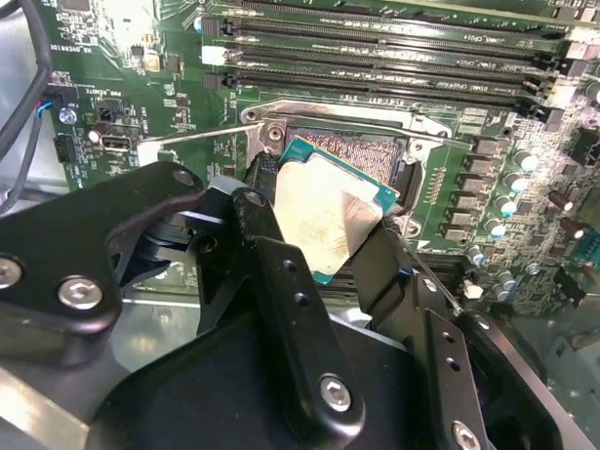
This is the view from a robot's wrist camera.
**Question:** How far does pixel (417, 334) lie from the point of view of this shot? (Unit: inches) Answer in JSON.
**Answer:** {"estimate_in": 3.7}

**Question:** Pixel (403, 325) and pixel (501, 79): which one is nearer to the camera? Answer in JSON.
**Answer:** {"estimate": "pixel (403, 325)"}

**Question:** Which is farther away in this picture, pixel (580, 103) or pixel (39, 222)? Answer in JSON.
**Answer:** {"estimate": "pixel (580, 103)"}

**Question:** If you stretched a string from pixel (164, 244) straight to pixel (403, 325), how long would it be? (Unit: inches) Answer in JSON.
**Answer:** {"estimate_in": 2.6}

